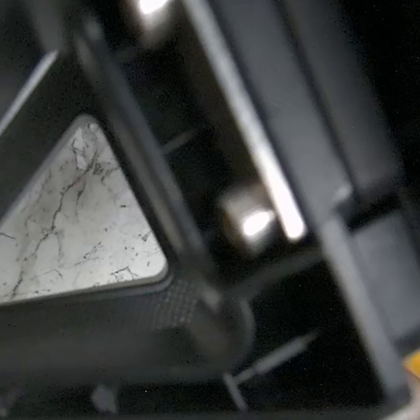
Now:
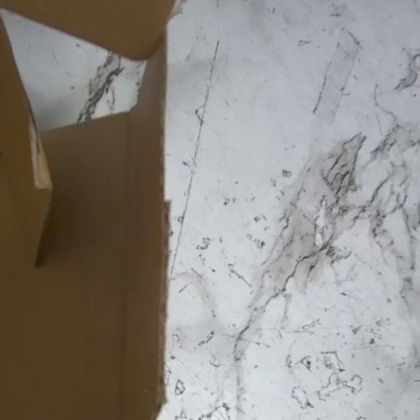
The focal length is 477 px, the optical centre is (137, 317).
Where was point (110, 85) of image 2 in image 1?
out of view
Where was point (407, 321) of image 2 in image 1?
hidden
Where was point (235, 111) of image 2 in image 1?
out of view
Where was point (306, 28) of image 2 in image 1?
out of view
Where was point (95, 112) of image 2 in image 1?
out of view
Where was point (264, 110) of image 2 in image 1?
out of view
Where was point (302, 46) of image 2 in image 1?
out of view
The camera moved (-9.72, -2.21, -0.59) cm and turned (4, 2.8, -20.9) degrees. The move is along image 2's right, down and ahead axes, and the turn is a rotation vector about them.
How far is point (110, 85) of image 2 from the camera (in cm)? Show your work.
Match in image 1: out of view, so can't triangulate
Estimated depth ≈ 20.0 cm
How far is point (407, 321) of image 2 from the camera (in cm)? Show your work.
Match in image 1: hidden, so can't triangulate
Estimated depth ≈ 22.8 cm
